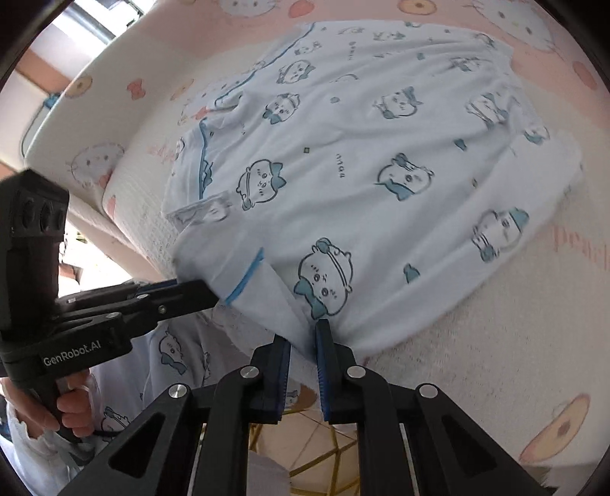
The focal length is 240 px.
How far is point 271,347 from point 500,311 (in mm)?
114

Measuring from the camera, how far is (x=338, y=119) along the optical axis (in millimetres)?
138

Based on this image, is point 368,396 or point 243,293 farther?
point 243,293

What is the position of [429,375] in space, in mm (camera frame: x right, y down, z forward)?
(62, 56, 94)

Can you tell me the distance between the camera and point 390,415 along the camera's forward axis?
0.179 feet

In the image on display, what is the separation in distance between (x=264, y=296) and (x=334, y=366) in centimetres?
4.9

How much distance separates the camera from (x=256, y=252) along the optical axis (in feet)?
0.385

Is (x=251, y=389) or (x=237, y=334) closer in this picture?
(x=251, y=389)

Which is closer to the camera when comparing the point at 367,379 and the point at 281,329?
the point at 367,379

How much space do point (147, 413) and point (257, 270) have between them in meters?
0.082

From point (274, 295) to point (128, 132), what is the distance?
50.6cm

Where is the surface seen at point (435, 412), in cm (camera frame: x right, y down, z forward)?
(4.0, 4.6, 5.3)

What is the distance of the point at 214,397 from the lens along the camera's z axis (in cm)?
6.2

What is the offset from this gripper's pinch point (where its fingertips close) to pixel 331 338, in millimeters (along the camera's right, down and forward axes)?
(11, -3, -31)

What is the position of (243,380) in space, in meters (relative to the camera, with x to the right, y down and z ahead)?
(-0.021, 0.041, 0.071)

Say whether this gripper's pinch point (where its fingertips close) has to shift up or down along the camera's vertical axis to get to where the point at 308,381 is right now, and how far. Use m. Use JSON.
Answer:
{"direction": "down", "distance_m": 0.029}

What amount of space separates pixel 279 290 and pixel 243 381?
53 mm

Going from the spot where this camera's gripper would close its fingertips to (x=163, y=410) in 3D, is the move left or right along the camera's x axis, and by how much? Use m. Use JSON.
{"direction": "left", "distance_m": 0.045}

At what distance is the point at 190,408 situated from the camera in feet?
0.194

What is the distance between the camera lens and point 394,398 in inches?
2.56

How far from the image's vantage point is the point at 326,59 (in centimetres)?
16.0

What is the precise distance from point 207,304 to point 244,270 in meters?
0.029

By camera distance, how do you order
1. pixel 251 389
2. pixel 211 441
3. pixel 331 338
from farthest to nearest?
pixel 331 338
pixel 251 389
pixel 211 441

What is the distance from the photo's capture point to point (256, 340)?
5.09 inches

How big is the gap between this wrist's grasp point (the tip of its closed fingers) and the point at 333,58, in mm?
224

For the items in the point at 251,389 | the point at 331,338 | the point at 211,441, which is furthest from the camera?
the point at 331,338

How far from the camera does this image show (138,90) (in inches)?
13.44
